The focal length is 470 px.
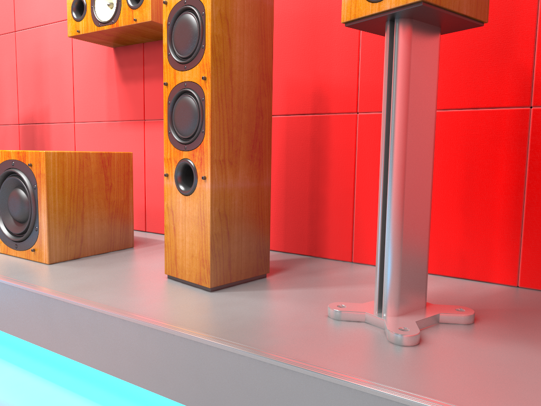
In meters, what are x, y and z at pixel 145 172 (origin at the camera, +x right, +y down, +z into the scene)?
(-0.56, -0.14, 2.10)

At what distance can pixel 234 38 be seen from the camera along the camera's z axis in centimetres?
121

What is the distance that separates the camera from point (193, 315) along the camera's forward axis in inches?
41.4

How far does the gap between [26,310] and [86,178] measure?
1.64 ft

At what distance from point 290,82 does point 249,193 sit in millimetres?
557

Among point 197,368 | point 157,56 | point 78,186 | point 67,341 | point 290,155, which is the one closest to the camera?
point 197,368

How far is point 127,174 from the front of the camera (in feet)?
5.67

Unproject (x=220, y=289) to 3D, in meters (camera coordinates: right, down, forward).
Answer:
(-0.13, 0.23, 1.25)

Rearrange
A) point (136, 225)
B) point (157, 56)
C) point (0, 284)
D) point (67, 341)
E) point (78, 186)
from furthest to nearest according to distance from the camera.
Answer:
point (136, 225) → point (157, 56) → point (78, 186) → point (0, 284) → point (67, 341)

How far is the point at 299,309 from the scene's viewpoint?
1104 millimetres

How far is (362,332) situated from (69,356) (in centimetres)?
72

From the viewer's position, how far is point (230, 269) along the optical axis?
1269mm

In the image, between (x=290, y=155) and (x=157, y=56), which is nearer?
(x=290, y=155)

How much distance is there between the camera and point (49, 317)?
1.20 metres

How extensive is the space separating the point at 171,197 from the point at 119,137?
100cm

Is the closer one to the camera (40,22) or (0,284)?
(0,284)

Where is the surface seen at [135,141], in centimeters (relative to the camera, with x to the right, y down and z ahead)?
(-61, -28, 211)

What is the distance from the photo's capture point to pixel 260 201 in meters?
1.33

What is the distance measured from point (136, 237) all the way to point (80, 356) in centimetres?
89

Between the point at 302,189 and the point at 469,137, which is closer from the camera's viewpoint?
the point at 469,137

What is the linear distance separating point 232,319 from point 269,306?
123mm

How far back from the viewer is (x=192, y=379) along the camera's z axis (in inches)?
37.0

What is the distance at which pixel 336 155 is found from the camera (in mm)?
1587
